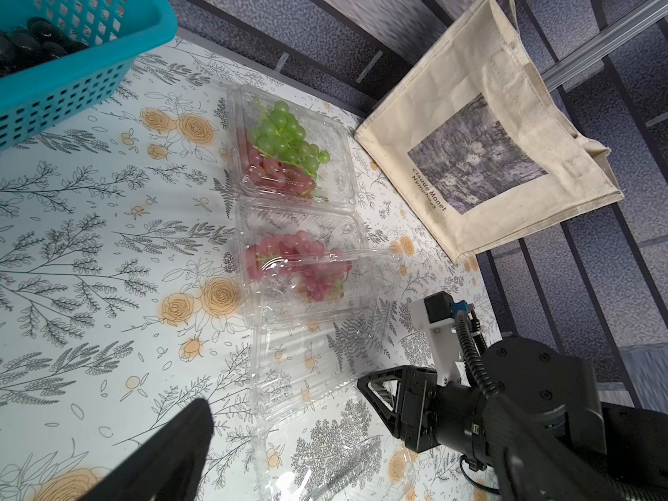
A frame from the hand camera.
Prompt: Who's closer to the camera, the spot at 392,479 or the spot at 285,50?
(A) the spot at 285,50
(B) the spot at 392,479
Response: B

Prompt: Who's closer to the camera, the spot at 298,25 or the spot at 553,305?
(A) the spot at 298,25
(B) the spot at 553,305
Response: A

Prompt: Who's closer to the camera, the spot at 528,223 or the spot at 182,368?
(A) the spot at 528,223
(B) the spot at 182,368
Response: B

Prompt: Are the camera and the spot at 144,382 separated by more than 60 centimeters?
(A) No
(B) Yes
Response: A

